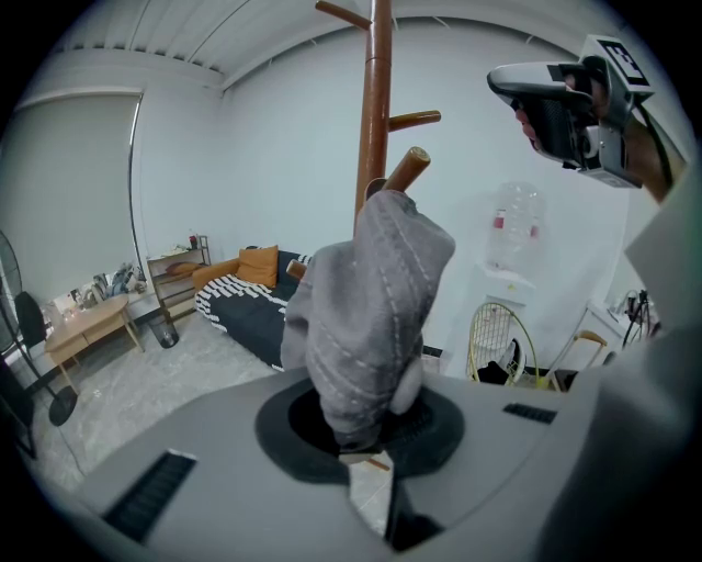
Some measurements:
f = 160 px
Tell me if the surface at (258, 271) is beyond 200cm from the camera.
no
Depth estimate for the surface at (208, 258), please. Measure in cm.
156.6cm
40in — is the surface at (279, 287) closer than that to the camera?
no
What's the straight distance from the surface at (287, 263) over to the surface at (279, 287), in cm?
22.3cm
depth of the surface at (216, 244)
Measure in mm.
1768mm
